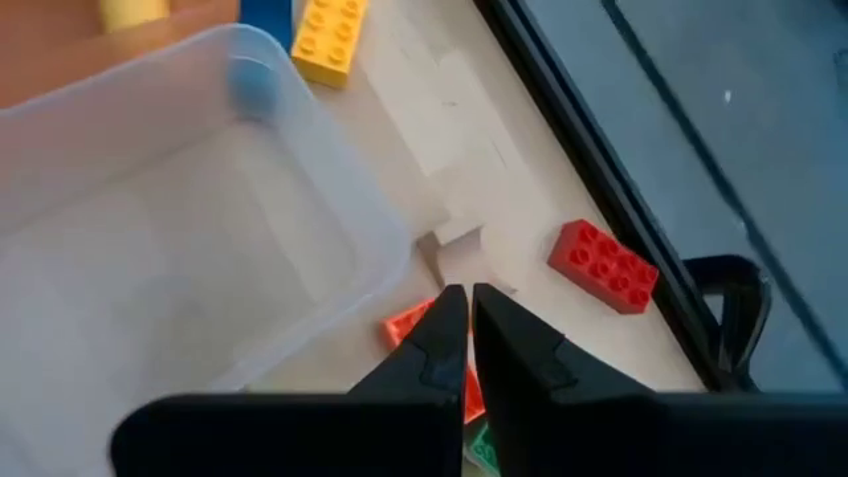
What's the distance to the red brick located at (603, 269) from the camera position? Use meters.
approximately 0.264 meters
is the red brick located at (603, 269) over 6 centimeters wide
no
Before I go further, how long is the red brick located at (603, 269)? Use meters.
approximately 0.069 meters
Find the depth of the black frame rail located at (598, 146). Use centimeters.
approximately 28.5 centimeters
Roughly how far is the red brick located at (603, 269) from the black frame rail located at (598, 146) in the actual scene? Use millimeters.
approximately 83 millimeters
